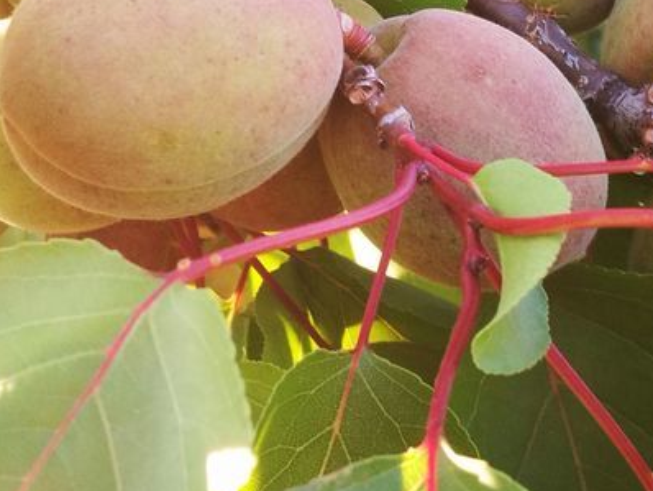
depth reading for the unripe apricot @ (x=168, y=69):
0.247 meters
